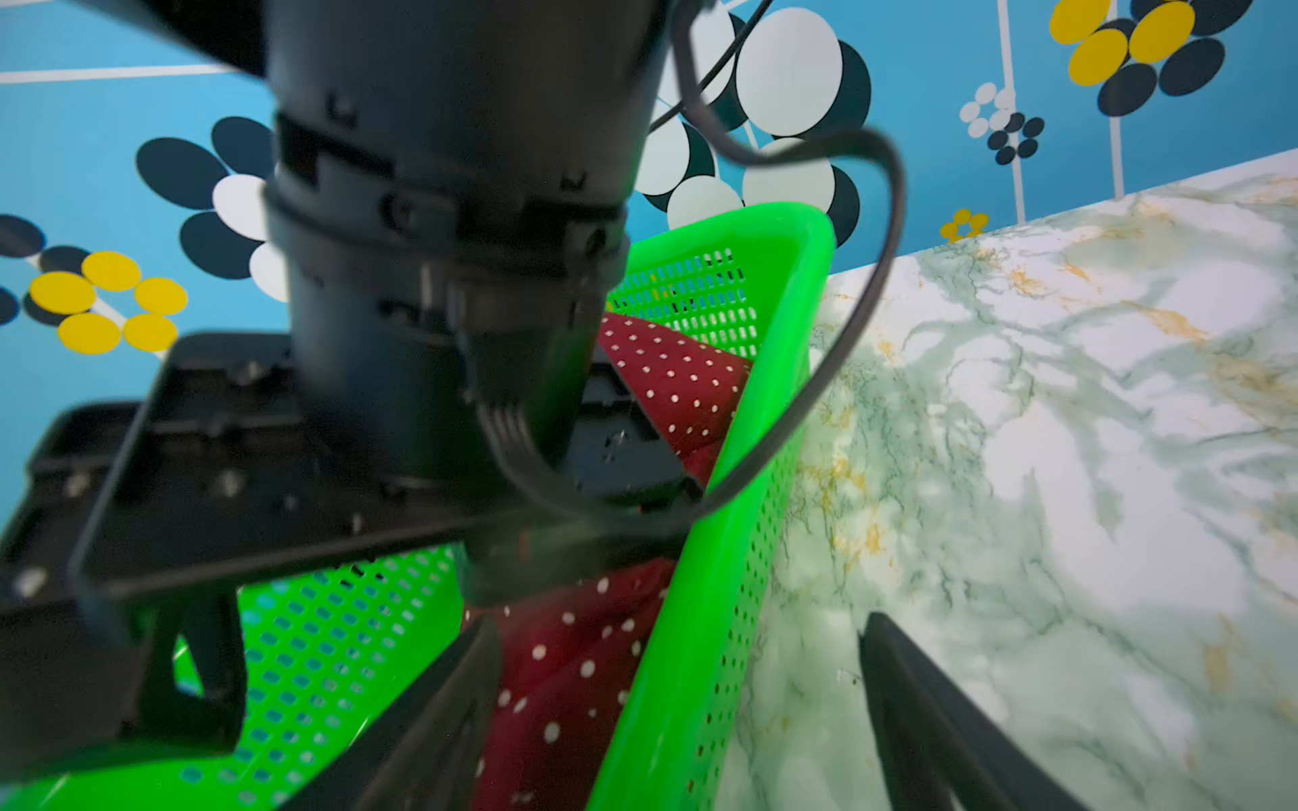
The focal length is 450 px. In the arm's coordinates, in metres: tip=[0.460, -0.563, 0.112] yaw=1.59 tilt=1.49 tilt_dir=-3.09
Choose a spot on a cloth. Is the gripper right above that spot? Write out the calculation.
Cloth: pixel (576, 674)
Spot straight below the gripper: (699, 675)
Offset right in the picture ≈ -0.046 m
Offset up in the picture ≈ 0.018 m
Picture right, in the arm's axes = (cos(yaw), sin(yaw)) = (cos(1.59), sin(1.59)) = (-0.019, 1.000)
Picture up, in the arm's axes = (-sin(yaw), cos(yaw)) = (-1.000, -0.019)
Move = offset right · picture right + offset up · picture up = -0.046 · (-0.019, 1.000) + 0.018 · (-1.000, -0.019) = (-0.017, -0.046) m
Target = tip + move = (0.460, -0.563) + (-0.017, -0.046) = (0.443, -0.609) m
Length of the move = √((-0.017)² + (-0.046)²) = 0.049 m
Lined up (within 0.02 m)? 0.049 ≥ 0.02, so no
